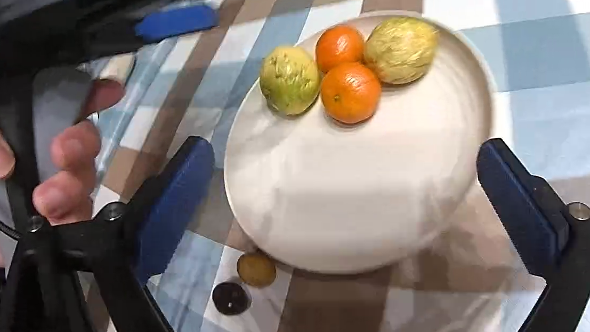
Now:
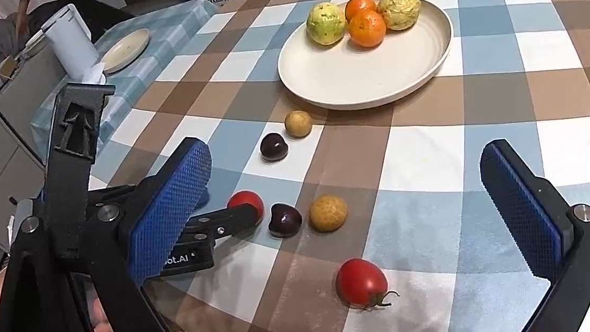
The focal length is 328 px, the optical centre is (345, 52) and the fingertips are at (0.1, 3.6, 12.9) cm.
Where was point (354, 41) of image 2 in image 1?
[331, 115]
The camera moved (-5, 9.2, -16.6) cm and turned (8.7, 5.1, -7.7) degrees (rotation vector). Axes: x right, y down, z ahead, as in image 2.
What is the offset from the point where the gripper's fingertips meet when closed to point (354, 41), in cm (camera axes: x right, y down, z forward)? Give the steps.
Same point in image 1: (331, 115)
Lens distortion: small
Without the rotation = (331, 115) rotated by (-8.7, -5.1, 7.7) degrees = (288, 165)
Parallax in y = 165 - 41 = 124 px
Pixels from centre = 165 - 52 = 113 px
Depth = (focal length * move down - pixels from centre * move ahead) / parallax = (328 * 9.2 - 113 * (-16.6)) / 124 = (3017.6 - (-1875.8)) / 124 = 4893.4 / 124 = 39.5 cm
Right of the camera = (x - centre x) * depth / focal length = (354 - 345) * 39.5 / 328 = 1.1 cm
Down from the camera = (y - centre y) * depth / focal length = (41 - 52) * 39.5 / 328 = -1.3 cm
From the fingertips = (right, down, depth) - fingertips = (1.1, -1.3, 39.5) - (0.1, 3.6, 12.9) = (1.0, -4.9, 26.6) cm
Between the fingers? no
